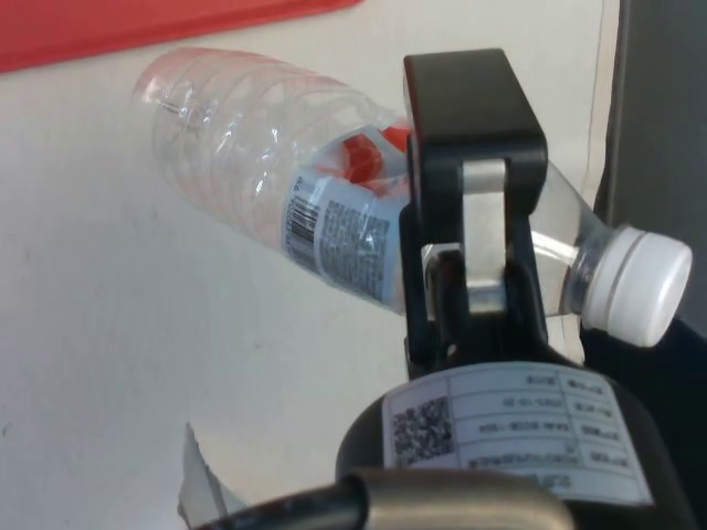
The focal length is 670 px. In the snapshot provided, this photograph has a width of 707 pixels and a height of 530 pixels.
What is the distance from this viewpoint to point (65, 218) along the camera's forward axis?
52.2cm

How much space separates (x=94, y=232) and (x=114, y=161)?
0.061 metres

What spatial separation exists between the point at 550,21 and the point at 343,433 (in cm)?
44.3

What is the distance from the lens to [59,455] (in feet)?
2.038

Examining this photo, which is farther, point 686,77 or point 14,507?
point 686,77

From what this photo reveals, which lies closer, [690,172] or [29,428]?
[29,428]

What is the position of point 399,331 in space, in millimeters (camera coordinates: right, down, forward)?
(44, 55, 672)

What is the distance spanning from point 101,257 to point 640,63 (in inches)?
37.79

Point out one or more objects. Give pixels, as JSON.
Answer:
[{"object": "bottle", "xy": [298, 210]}, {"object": "white cap", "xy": [637, 283]}]

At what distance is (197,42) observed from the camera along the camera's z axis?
49.1 centimetres

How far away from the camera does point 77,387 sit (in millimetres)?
594

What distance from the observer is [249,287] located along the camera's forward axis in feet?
1.963

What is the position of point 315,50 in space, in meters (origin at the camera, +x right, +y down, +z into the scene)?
(-0.031, -0.174, 0.518)

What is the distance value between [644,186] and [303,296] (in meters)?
0.872

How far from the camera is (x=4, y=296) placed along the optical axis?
53.7cm

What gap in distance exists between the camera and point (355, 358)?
0.671 meters

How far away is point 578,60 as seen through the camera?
0.585 meters

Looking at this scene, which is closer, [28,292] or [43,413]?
[28,292]
